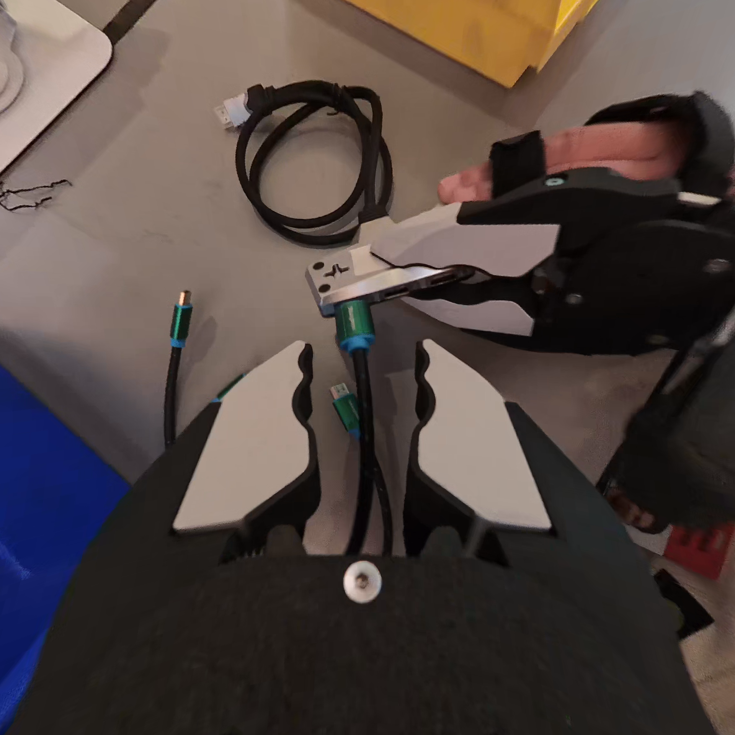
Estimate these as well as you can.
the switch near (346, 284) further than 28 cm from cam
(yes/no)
No.
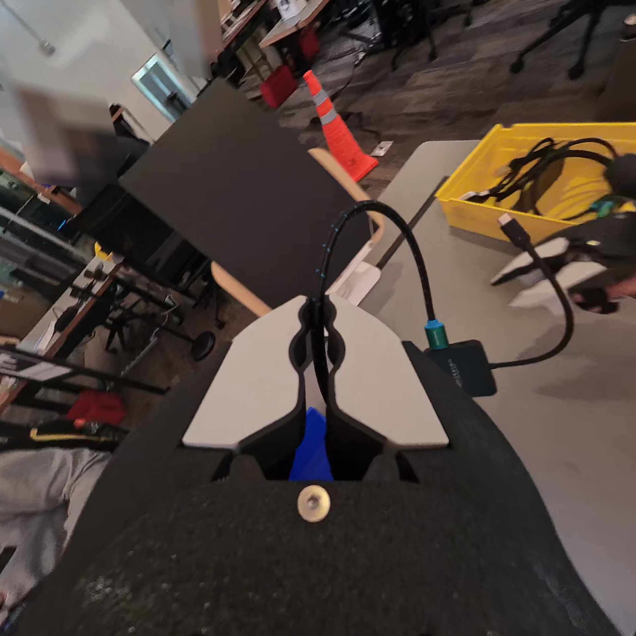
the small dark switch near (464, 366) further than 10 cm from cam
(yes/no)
Yes.
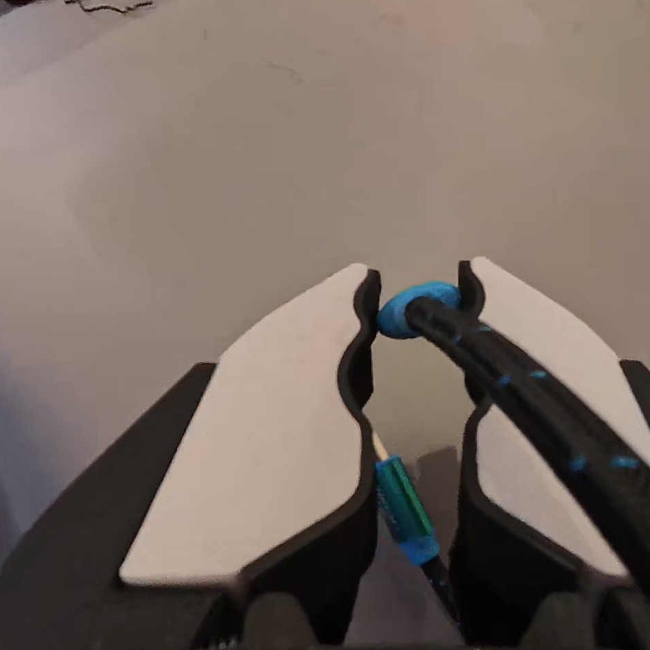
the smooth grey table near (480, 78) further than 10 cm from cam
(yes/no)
Yes.
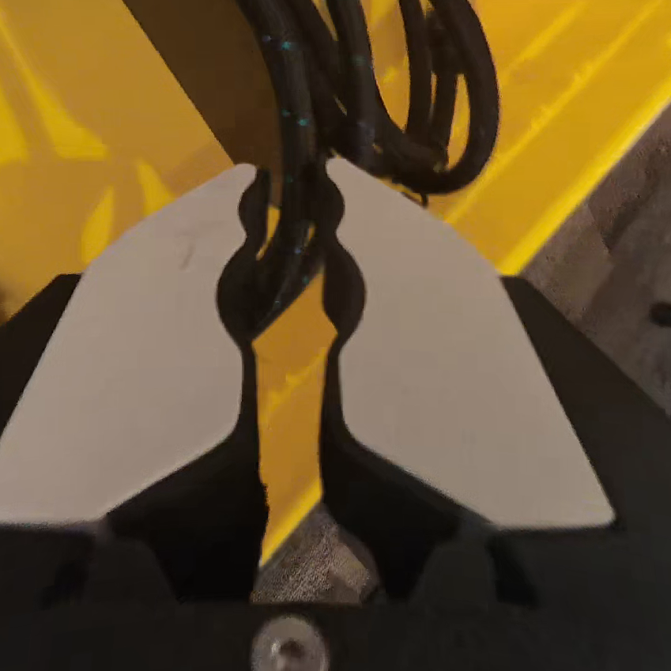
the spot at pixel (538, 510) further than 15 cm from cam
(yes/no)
No.
